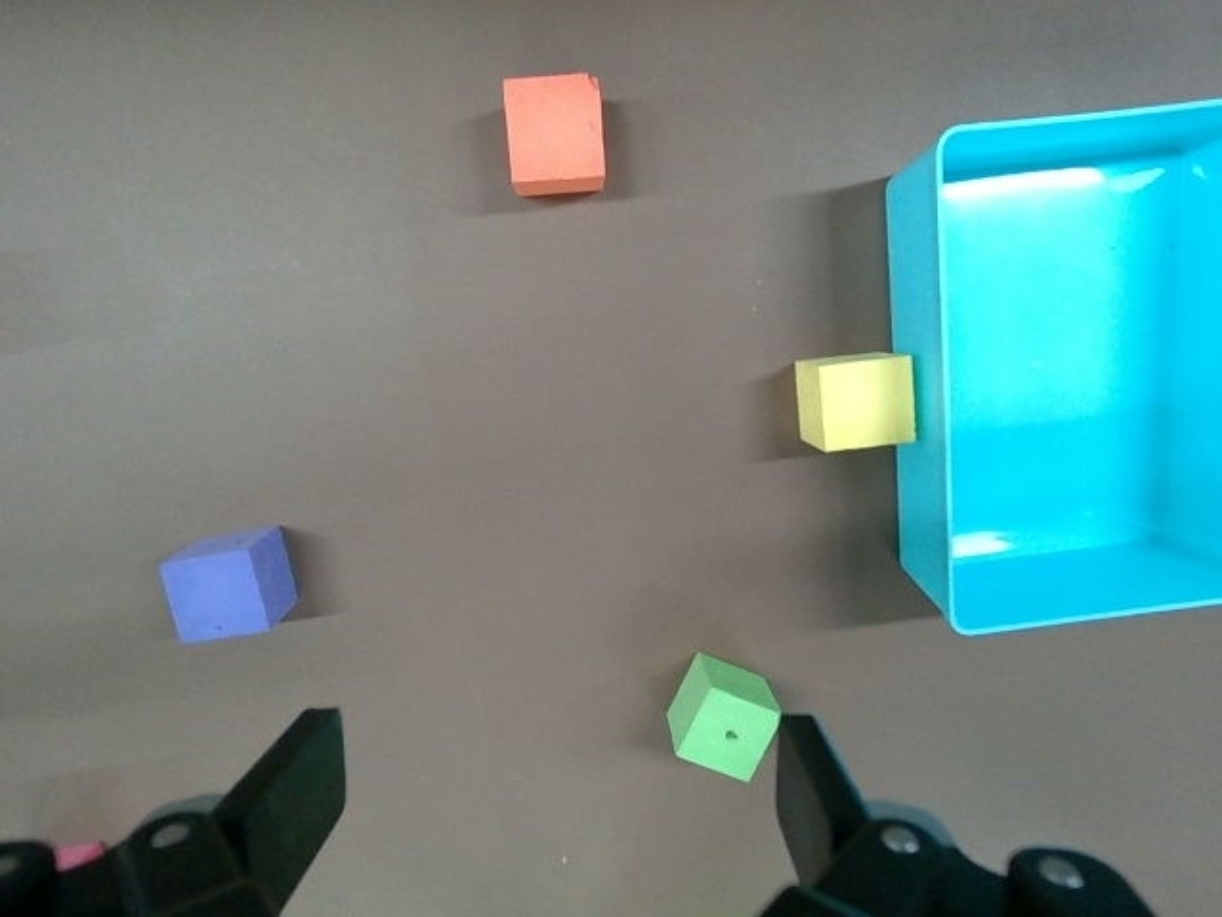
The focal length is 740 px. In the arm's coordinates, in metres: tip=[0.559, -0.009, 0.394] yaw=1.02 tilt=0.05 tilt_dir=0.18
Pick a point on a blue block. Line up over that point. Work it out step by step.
Blue block: pixel (231, 587)
Spot straight below the gripper: (576, 458)
Offset right in the image ≈ -0.238 m
Offset up in the image ≈ -0.076 m
Image right, in the arm's axes = (cos(yaw), sin(yaw)) = (cos(1.02), sin(1.02)) = (0.523, 0.852)
Image up, in the arm's axes = (-sin(yaw), cos(yaw)) = (-0.852, 0.523)
Move = offset right × image right + offset up × image up = -0.238 × (0.523, 0.852) + (-0.076) × (-0.852, 0.523) = (-0.060, -0.243) m
Goal = tip + move = (0.559, -0.009) + (-0.060, -0.243) = (0.499, -0.252) m
Distance to move = √((-0.060)² + (-0.243)²) = 0.250 m
Lined up before moving (within 0.02 m)? 0.250 ≥ 0.02, so no
